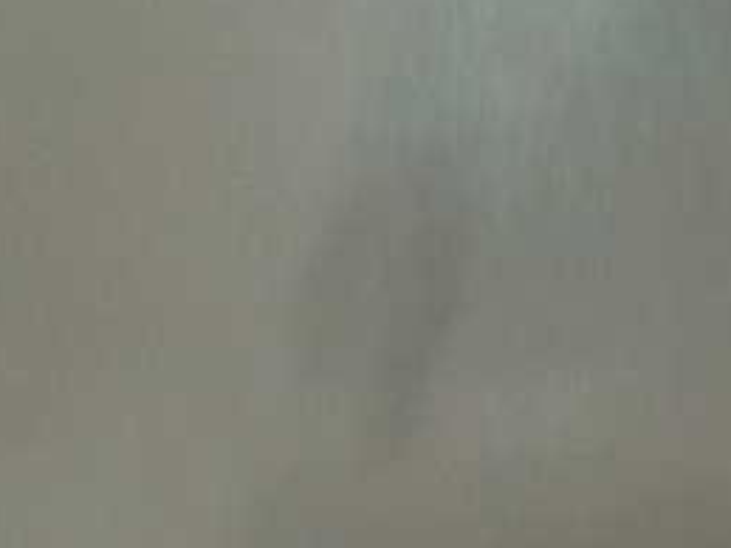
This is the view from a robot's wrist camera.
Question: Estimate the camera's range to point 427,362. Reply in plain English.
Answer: The depth of point 427,362 is 0.235 m.

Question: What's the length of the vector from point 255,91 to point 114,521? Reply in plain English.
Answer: From point 255,91 to point 114,521 it is 0.098 m.

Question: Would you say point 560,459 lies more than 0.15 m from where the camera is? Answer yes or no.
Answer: Yes.

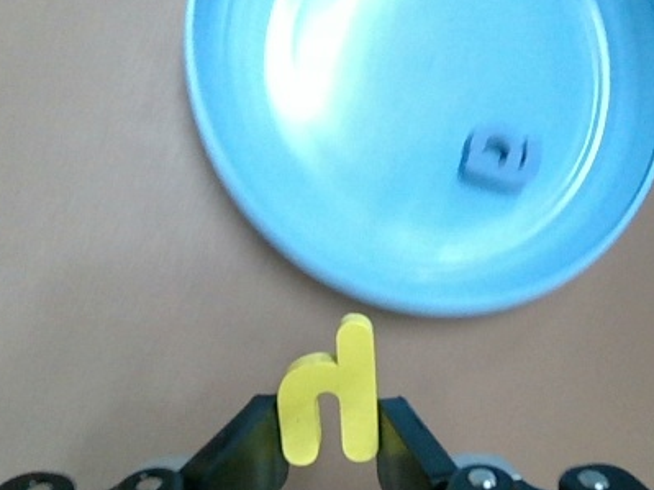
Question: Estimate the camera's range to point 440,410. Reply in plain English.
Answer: The depth of point 440,410 is 0.257 m.

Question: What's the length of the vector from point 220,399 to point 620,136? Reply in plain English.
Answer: From point 220,399 to point 620,136 it is 0.192 m.

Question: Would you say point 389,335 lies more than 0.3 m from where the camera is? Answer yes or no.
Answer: No.

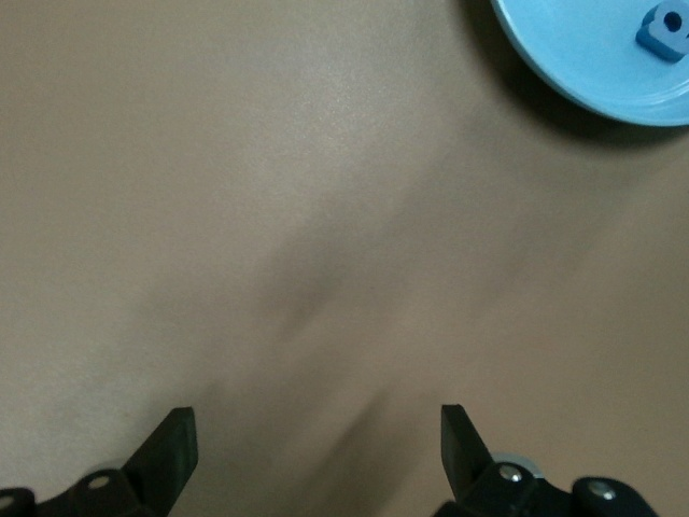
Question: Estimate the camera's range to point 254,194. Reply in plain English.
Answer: The depth of point 254,194 is 0.211 m.

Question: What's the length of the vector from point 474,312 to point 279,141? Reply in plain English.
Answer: From point 474,312 to point 279,141 it is 0.139 m.

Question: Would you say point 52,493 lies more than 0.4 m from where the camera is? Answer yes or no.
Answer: No.

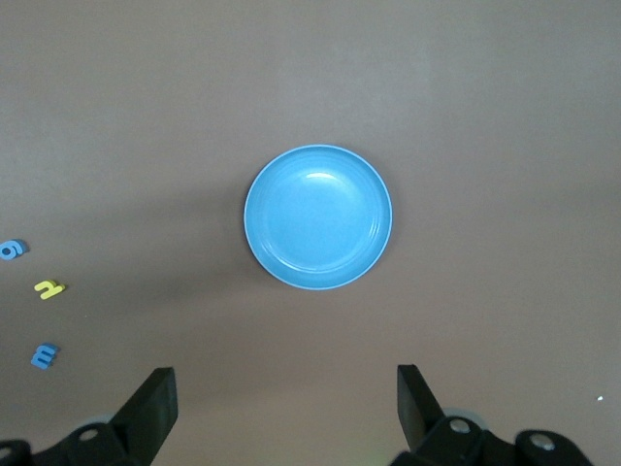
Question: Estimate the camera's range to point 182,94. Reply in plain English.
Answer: The depth of point 182,94 is 0.477 m.

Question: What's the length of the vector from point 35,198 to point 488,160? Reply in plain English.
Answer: From point 35,198 to point 488,160 it is 0.615 m.

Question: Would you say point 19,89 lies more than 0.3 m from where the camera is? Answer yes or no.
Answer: Yes.

